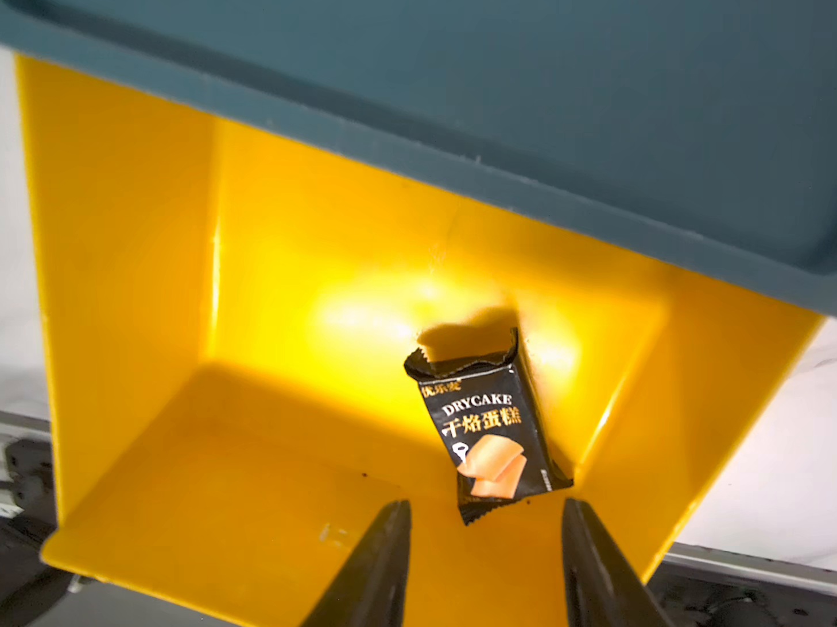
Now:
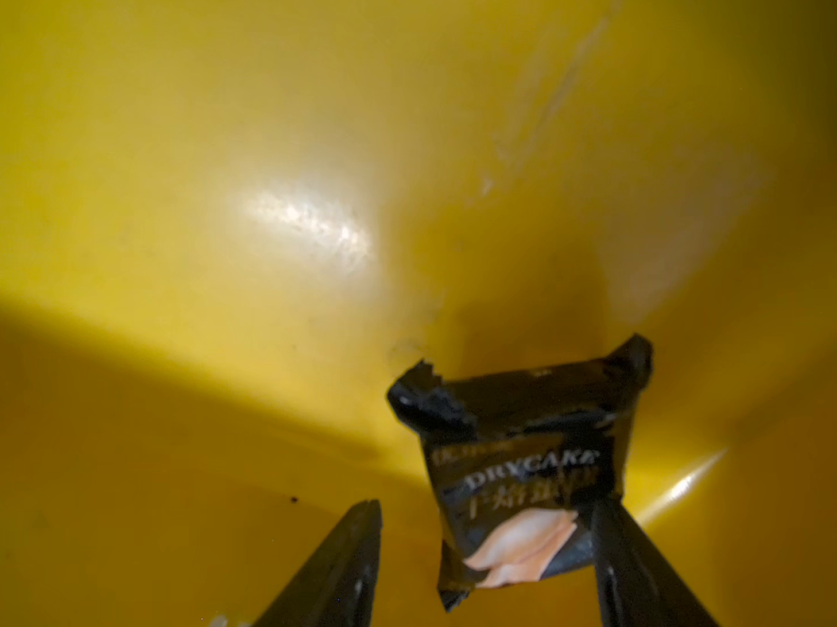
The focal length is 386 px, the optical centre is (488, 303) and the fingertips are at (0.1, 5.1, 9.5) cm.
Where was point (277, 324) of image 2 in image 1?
[354, 359]
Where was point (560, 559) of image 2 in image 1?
[524, 483]
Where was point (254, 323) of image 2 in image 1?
[342, 360]
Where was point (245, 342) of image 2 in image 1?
[338, 372]
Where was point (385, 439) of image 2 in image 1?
[407, 423]
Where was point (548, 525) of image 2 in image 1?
[504, 450]
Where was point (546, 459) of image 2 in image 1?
[482, 398]
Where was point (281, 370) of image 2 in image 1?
[351, 386]
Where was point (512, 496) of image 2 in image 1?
[473, 423]
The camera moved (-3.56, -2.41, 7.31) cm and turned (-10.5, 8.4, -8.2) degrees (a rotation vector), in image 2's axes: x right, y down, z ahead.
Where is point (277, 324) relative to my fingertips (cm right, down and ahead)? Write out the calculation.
Match in image 1: (354, 359)
Lens distortion: small
Corrected for the turn = (354, 359) rotated by (10.5, -8.4, 8.2) degrees = (286, 264)
Shift in y = 264 − 324 = -60 px
Pixels from centre = 264 − 303 = -39 px
Depth = (focal length × move down − pixels from centre × move ahead) / shift = (386 × (-2.41) − (-39) × 7.31) / (-60) = (-930.26 − (-285.09)) / (-60) = -645.17 / (-60) = 10.8 cm
Right of the camera = (x − centre x) × depth / focal length = (277 − 488) × 10.8 / 386 = -5.9 cm
Down from the camera = (y − centre y) × depth / focal length = (324 − 303) × 10.8 / 386 = 0.6 cm
From the fingertips = (right, down, depth) − fingertips = (-5.9, 0.6, 10.8) − (0.1, 5.1, 9.5) = (-6.0, -4.5, 1.3) cm
If I closed now, would that point be between the fingertips? no
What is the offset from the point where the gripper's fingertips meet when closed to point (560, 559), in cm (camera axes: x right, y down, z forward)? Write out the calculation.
Match in image 1: (524, 483)
Lens distortion: small
Corrected for the turn = (524, 483) rotated by (10.5, -8.4, 8.2) degrees = (447, 402)
Shift in y = 402 − 559 = -157 px
Pixels from centre = 402 − 303 = 99 px
Depth = (focal length × move down − pixels from centre × move ahead) / shift = (386 × (-2.41) − 99 × 7.31) / (-157) = (-930.26 − 723.69) / (-157) = -1653.95 / (-157) = 10.5 cm
Right of the camera ≈ 2.0 cm
Down from the camera ≈ 6.5 cm
From the fingertips = (right, down, depth) − fingertips = (2.0, 6.5, 10.5) − (0.1, 5.1, 9.5) = (1.9, 1.4, 1.0) cm
If I closed now, would that point be between the fingertips? maybe
